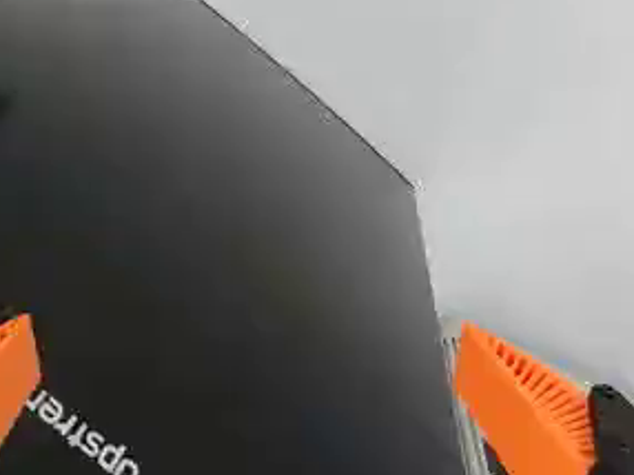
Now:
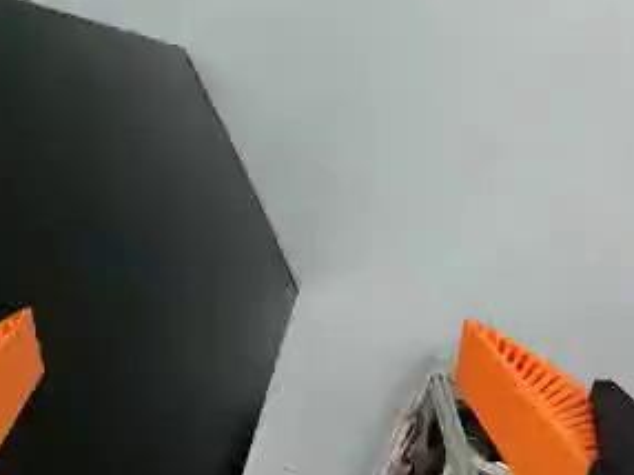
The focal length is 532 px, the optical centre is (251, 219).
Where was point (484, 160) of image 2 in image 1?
[516, 125]
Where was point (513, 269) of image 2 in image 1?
[536, 235]
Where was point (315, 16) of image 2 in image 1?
out of view
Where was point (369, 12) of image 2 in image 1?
out of view
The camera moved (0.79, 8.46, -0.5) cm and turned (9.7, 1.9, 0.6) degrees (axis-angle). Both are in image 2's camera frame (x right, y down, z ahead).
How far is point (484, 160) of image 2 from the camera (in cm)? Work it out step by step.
Match in image 1: (516, 125)
Lens distortion: small
Without the rotation = (516, 125) rotated by (-9.7, -1.9, -0.6) degrees = (490, 214)
Parallax in y = 214 - 160 = 54 px
Pixels from centre = 214 - 219 = -5 px
Depth = (focal length * move down - pixels from centre * move ahead) / parallax = (532 * 8.46 - (-5) * (-0.5)) / 54 = (4500.72 - 2.5) / 54 = 4498.22 / 54 = 83.3 cm
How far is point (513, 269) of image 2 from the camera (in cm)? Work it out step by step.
Match in image 1: (536, 235)
Lens distortion: small
Without the rotation = (536, 235) rotated by (-9.7, -1.9, -0.6) degrees = (519, 322)
Parallax in y = 322 - 269 = 53 px
Pixels from centre = 322 - 219 = 103 px
Depth = (focal length * move down - pixels from centre * move ahead) / parallax = (532 * 8.46 - 103 * (-0.5)) / 53 = (4500.72 - (-51.5)) / 53 = 4552.22 / 53 = 85.9 cm
